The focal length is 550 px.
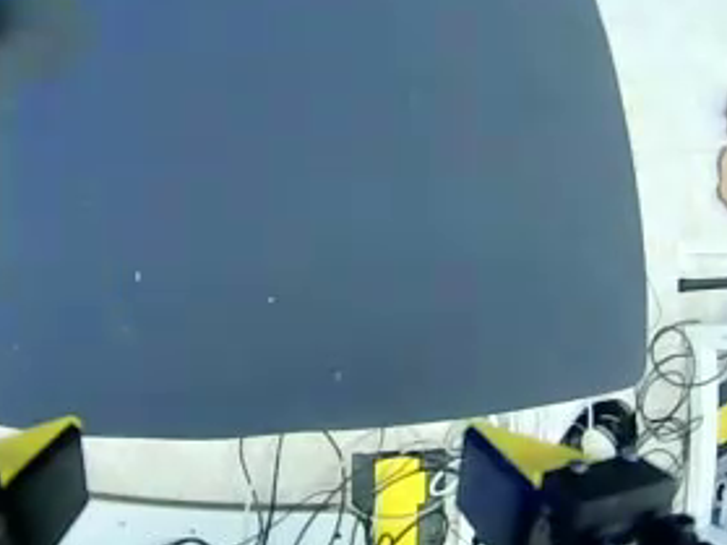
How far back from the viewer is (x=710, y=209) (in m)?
1.213

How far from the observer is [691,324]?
3.816 ft

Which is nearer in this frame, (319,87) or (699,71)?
(319,87)

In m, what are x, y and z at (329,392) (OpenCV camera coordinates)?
(-0.019, 0.074, 0.331)

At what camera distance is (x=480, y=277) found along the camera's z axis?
346 mm

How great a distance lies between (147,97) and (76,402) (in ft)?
0.692

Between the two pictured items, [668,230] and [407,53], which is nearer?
[407,53]

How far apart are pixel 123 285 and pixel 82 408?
87mm

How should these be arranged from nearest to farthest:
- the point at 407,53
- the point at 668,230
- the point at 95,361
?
the point at 95,361
the point at 407,53
the point at 668,230

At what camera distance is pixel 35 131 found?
323 millimetres

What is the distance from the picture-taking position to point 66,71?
328 millimetres

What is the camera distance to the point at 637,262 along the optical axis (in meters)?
0.359

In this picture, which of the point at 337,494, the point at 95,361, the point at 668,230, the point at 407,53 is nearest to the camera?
the point at 95,361

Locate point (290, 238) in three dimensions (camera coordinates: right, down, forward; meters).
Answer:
(-0.045, -0.021, 0.335)

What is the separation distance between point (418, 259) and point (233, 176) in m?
0.128

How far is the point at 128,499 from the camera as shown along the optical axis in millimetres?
961

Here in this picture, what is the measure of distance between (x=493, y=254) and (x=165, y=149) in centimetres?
22.4

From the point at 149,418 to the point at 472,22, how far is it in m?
0.349

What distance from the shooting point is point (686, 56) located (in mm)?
1246

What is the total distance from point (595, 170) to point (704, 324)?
110.0 cm

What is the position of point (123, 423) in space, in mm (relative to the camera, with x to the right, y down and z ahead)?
(-149, 100, 316)

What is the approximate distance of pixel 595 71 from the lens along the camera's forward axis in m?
0.367

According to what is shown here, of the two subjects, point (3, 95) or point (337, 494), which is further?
point (337, 494)
